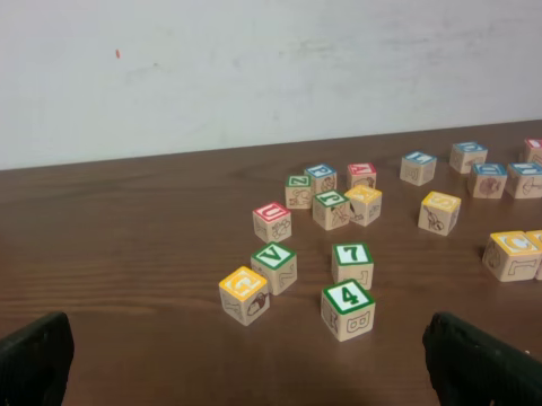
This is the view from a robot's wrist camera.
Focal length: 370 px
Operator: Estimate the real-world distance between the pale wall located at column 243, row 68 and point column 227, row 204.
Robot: 23 cm
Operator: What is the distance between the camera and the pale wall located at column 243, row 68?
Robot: 56 cm
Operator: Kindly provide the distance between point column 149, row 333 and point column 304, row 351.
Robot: 13 cm
